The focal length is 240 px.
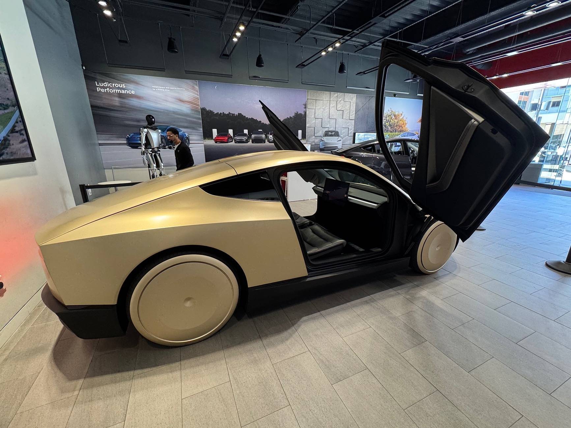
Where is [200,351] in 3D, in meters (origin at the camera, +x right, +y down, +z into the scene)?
(-0.54, 0.88, 1.50)

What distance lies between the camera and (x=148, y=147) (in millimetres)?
4699

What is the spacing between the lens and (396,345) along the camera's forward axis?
155 cm

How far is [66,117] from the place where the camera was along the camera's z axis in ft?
13.1

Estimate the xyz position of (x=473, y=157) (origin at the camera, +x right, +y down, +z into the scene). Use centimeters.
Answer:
(113, -34, 142)

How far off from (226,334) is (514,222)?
4.97m

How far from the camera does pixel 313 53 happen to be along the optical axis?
23.3ft

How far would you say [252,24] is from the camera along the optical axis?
4883mm

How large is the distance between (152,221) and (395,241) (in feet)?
6.20

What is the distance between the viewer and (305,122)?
7.41 m

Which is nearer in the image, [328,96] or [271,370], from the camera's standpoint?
[271,370]

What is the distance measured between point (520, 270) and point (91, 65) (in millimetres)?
8254

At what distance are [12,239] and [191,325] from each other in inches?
61.0

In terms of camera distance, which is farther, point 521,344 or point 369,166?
point 369,166

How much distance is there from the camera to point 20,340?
1595 millimetres

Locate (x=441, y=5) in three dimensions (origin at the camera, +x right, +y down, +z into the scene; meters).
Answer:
(3.75, -5.02, 5.67)

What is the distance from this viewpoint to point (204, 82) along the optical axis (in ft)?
20.0

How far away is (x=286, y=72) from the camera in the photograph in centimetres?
690

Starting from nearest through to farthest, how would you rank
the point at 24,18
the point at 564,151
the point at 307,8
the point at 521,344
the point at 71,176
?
the point at 521,344 < the point at 24,18 < the point at 71,176 < the point at 307,8 < the point at 564,151

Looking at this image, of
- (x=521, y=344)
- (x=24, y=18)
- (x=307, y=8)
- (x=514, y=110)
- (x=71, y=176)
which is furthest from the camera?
(x=307, y=8)

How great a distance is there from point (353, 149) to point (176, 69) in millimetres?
4795

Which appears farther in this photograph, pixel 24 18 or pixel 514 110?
pixel 24 18

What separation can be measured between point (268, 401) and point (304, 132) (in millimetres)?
7235
